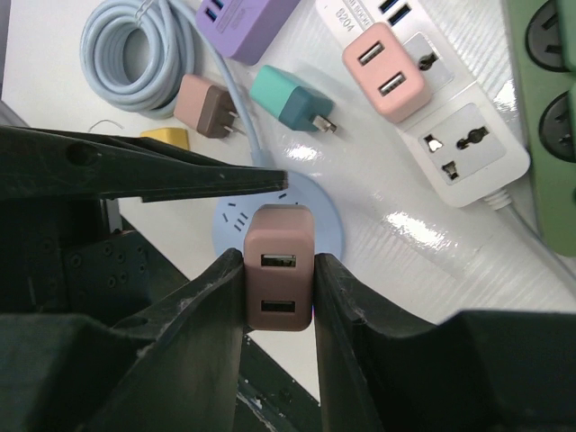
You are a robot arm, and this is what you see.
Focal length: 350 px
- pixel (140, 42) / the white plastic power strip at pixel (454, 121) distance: 11.5 inches
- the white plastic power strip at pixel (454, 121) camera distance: 7.6 inches
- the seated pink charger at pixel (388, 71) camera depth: 6.4 inches
